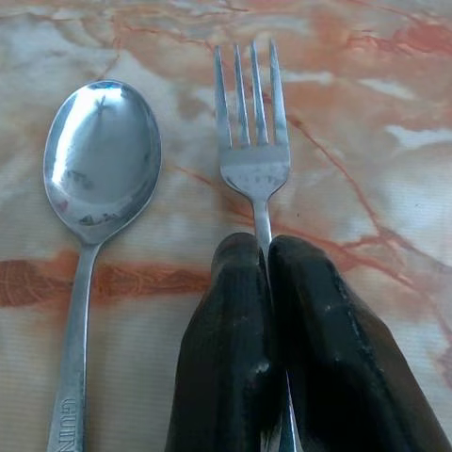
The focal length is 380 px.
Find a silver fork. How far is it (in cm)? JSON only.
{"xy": [254, 169], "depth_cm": 12.3}
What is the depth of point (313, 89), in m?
0.177
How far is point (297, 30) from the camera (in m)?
0.199
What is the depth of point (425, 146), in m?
0.156
